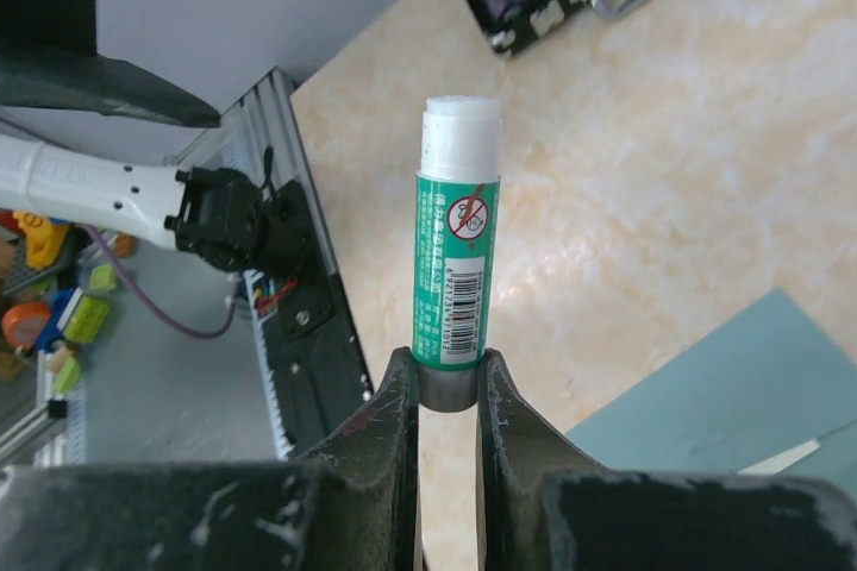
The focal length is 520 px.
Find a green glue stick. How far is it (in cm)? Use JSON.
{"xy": [460, 149], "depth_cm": 10.9}
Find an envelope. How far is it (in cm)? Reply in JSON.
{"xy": [761, 405], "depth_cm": 34.1}
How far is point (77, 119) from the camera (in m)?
0.680
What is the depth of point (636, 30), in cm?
46.2
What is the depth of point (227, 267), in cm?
50.4
